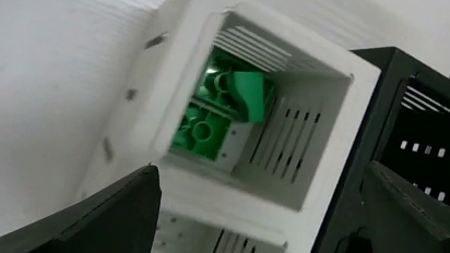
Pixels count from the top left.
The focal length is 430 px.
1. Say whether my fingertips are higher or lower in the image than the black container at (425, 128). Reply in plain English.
The fingertips are lower in the image.
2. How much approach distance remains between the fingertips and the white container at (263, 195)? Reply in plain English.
Only counting the approach direction, the white container at (263, 195) is forward of the fingertip plane by 1.3 in.
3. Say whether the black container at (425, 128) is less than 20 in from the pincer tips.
Yes
